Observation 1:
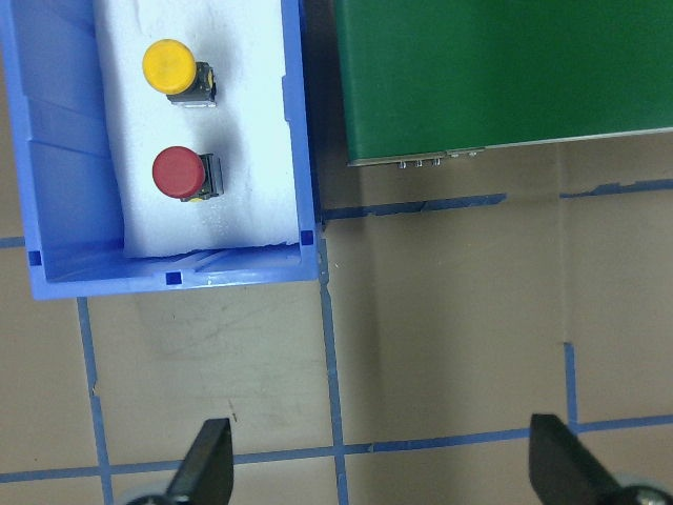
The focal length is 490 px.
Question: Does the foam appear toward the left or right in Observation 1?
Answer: Left.

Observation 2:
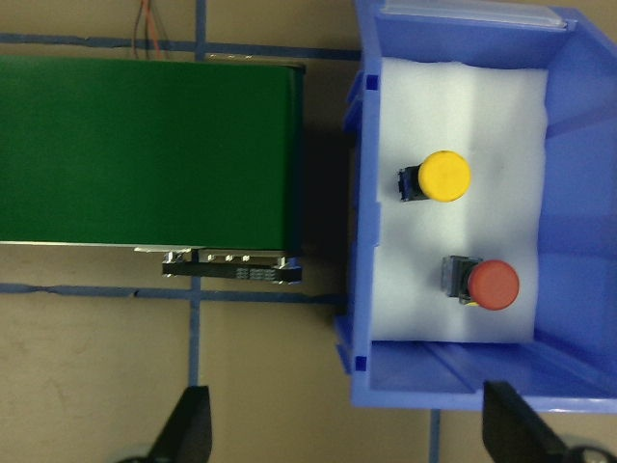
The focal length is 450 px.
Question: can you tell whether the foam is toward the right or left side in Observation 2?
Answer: Right.

